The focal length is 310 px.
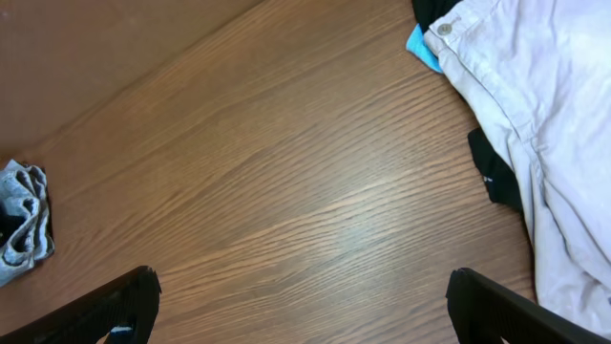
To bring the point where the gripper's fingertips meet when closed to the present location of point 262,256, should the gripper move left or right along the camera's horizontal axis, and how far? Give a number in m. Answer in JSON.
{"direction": "left", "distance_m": 0.061}

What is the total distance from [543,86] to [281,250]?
14.81 inches

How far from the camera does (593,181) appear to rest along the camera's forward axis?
30.6 centimetres

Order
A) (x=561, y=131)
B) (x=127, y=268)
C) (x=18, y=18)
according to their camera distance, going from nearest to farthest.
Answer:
(x=561, y=131), (x=18, y=18), (x=127, y=268)

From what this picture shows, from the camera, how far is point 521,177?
331 mm

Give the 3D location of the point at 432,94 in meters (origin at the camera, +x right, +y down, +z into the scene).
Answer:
(0.180, -0.105, 0.426)

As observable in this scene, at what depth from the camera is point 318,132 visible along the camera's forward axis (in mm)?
469

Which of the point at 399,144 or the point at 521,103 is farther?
the point at 399,144

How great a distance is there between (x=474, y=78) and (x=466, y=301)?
34.5 cm

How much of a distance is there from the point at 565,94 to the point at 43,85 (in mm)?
759

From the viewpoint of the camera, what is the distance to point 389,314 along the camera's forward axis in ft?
1.299

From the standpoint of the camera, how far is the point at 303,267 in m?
0.442

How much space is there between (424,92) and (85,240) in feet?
2.126

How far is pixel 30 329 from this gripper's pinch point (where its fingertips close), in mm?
63

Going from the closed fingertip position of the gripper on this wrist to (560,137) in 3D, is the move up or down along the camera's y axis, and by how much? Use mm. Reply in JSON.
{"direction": "up", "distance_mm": 69}

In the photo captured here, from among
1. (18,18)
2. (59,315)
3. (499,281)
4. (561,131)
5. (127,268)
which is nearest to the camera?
(59,315)

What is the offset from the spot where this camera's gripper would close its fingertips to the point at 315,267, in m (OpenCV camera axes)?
(0.018, 0.101, 0.341)

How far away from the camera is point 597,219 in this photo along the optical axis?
30.2 centimetres

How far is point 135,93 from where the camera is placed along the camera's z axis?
1.989ft

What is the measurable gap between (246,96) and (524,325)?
0.503m

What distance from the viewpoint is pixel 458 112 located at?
411 mm

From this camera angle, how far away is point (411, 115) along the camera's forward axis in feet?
1.410

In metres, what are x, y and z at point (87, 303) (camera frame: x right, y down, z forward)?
(-0.047, 0.029, 0.067)

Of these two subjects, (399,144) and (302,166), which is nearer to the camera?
(399,144)

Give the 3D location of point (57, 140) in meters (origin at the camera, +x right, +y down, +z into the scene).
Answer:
(-0.524, -0.063, 0.655)

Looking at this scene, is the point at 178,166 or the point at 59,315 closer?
the point at 59,315

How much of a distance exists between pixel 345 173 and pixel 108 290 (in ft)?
1.274
